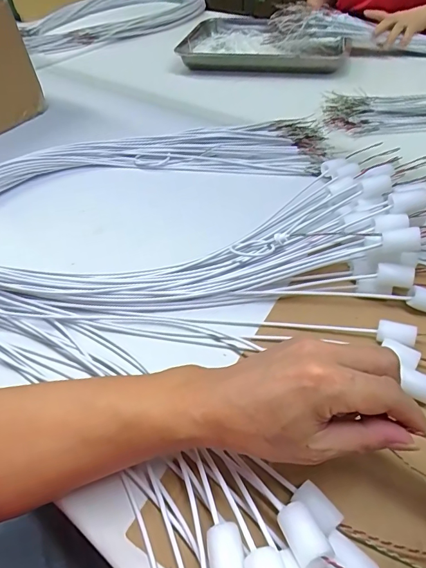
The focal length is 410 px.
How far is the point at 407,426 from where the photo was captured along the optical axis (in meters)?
0.25

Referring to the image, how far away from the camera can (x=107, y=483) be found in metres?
0.32

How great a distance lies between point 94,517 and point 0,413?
0.340 ft

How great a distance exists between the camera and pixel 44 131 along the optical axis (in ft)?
2.69

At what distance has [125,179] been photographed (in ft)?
2.15

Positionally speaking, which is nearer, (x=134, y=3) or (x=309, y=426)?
(x=309, y=426)

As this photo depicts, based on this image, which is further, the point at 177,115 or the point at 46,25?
the point at 46,25

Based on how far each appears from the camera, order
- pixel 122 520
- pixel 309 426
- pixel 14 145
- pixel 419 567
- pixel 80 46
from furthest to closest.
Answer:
pixel 80 46, pixel 14 145, pixel 122 520, pixel 419 567, pixel 309 426

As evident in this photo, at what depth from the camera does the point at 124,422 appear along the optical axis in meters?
0.27

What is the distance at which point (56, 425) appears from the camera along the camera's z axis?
10.95 inches

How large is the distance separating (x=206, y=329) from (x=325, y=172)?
30.3 cm

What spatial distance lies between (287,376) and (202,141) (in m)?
0.50

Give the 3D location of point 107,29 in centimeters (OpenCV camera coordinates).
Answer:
(-29.7, -71.3, 114.7)

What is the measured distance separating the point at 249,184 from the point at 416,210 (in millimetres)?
288

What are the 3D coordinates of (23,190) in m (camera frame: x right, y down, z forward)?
(-0.292, -0.144, 0.628)

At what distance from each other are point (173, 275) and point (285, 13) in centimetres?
82.1

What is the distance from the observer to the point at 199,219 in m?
0.69

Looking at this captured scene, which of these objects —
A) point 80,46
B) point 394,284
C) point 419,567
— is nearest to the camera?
point 419,567

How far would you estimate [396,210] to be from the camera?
0.42 m

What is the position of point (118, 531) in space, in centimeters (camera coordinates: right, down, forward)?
(-6.9, 17.9, 29.6)

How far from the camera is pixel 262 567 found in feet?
0.75

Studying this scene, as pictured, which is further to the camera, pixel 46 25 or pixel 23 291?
pixel 46 25

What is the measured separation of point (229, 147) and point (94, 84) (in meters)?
0.41
